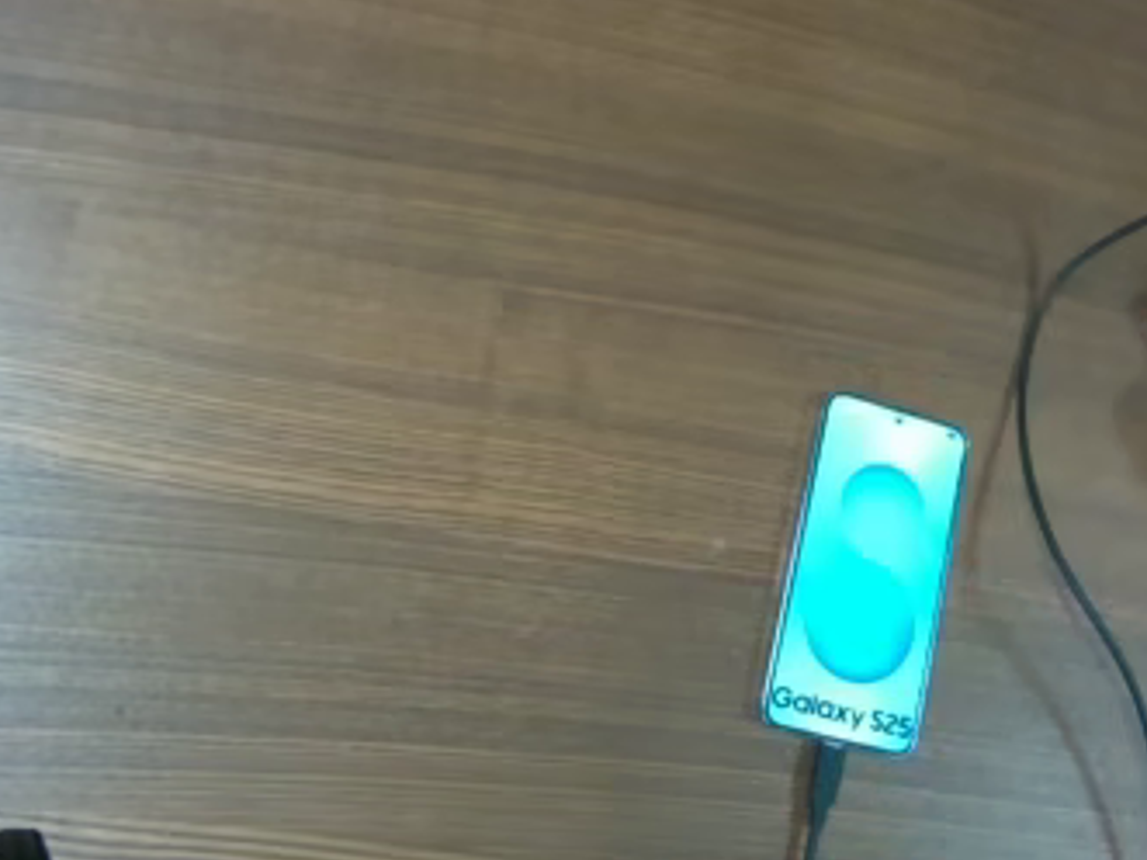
If you measured the phone with a tape, what would you get along its longest side?
Answer: 5.6 inches.
Could you estimate how far the phone is from the camera?
Answer: 19.2 inches.
